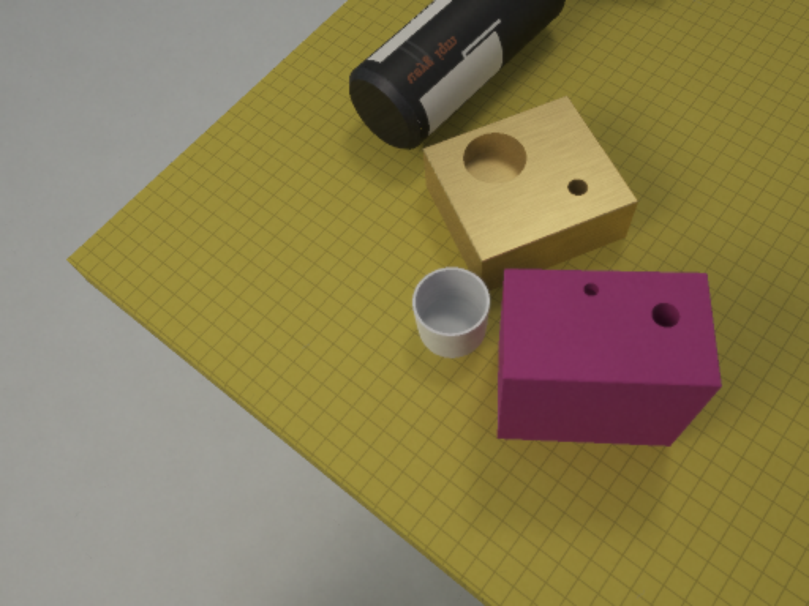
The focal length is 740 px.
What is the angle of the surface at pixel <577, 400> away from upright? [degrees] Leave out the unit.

0

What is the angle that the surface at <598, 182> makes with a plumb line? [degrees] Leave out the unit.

90

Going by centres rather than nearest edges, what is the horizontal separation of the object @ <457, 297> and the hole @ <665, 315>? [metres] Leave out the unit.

0.09

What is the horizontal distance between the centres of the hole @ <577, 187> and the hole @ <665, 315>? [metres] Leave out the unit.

0.09

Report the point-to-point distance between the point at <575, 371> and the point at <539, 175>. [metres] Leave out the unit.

0.13

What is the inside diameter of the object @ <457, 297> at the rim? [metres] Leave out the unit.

0.03

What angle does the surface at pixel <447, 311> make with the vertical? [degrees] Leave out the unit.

90

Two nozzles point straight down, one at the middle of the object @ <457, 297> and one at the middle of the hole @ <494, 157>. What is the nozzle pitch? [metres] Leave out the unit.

0.08

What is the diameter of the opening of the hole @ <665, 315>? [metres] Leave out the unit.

0.01

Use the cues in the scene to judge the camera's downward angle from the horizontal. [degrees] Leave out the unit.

63

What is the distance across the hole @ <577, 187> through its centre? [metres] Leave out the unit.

0.01

